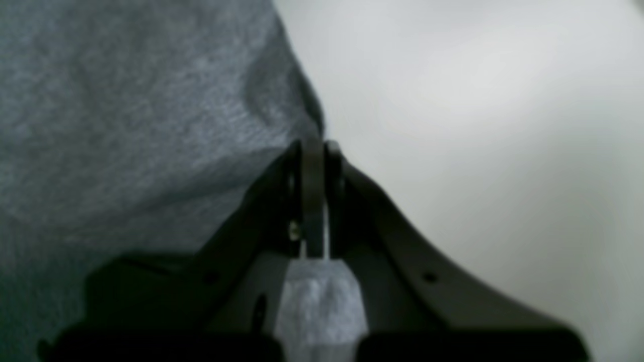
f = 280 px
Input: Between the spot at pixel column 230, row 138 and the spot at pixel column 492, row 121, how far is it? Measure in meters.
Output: About 0.144 m
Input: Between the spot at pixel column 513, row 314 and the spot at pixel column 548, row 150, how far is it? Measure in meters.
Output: About 0.169 m
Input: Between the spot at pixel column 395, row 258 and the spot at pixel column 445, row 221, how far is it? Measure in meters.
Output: About 0.116 m
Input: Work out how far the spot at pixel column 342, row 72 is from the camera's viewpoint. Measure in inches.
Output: About 5.3 in
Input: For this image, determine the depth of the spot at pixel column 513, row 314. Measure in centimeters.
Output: About 4.8 cm
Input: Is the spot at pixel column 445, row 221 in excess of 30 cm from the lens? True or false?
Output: False
